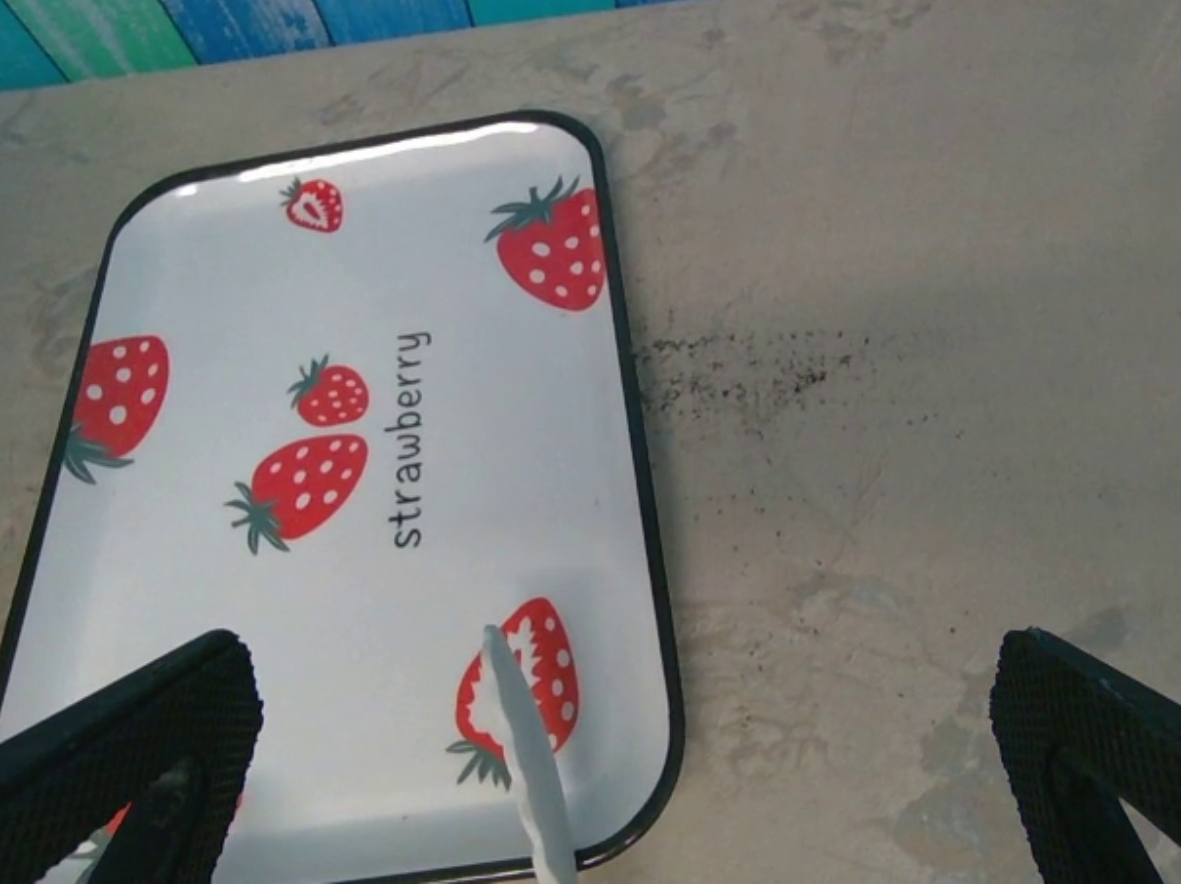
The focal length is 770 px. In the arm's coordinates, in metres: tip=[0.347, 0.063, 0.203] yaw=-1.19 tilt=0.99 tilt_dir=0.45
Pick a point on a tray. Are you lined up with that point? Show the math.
Tray: pixel (643, 535)
Going straight down, the gripper lands at: (689, 775)
Offset right in the image ≈ -0.014 m
Offset up in the image ≈ 0.083 m
Image right, in the arm's axes = (cos(yaw), sin(yaw)) = (cos(-1.19), sin(-1.19)) = (0.372, -0.928)
Image up, in the arm's axes = (-sin(yaw), cos(yaw)) = (0.928, 0.372)
Move = offset right * image right + offset up * image up = -0.014 * (0.372, -0.928) + 0.083 * (0.928, 0.372) = (0.072, 0.044) m
Goal = tip + move = (0.347, 0.063) + (0.072, 0.044) = (0.419, 0.107) m
Length of the move = sqrt(0.072^2 + 0.044^2) = 0.084 m
Lined up (within 0.02 m)? 0.084 >= 0.02, so no
